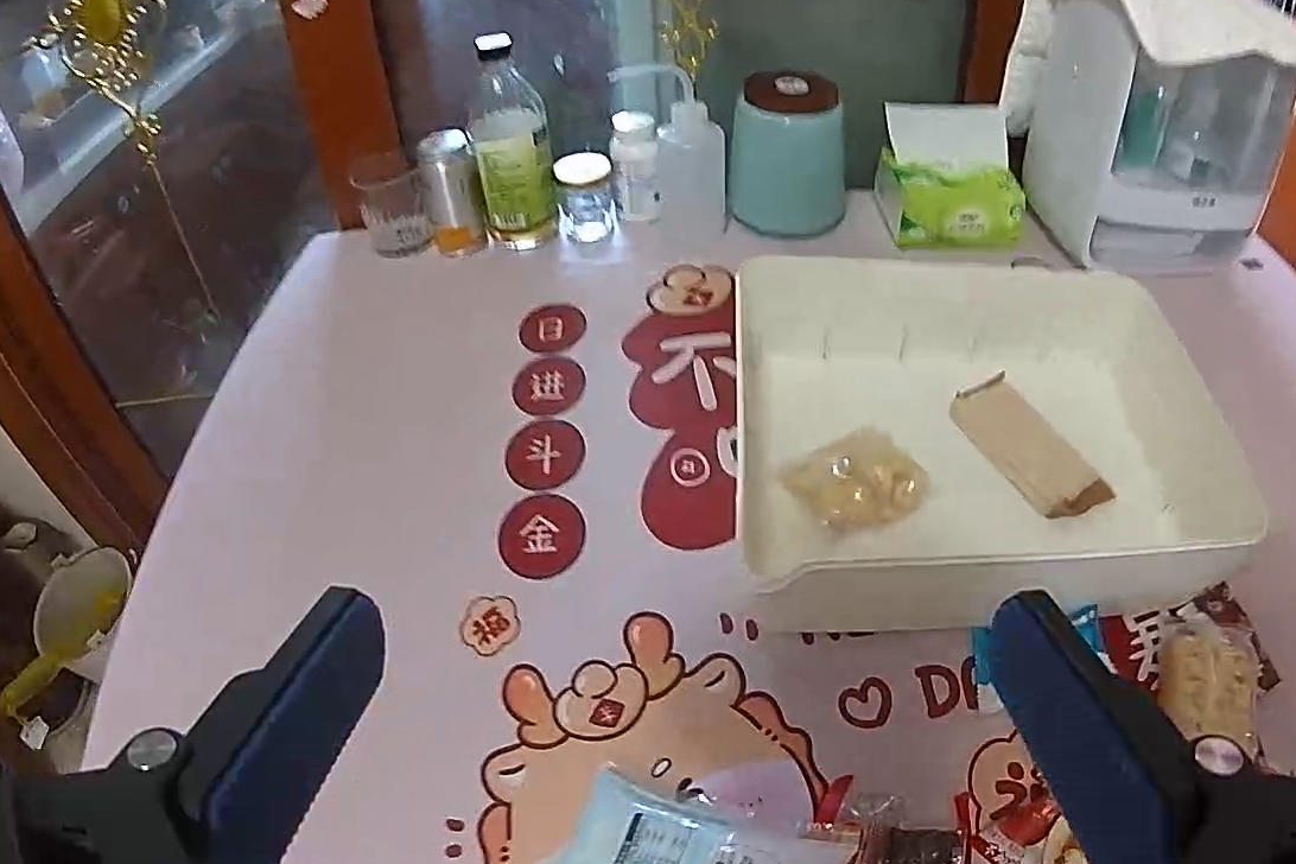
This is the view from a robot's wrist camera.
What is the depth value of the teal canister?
60.6 centimetres, roughly.
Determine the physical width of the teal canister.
My estimate is 10.2 centimetres.
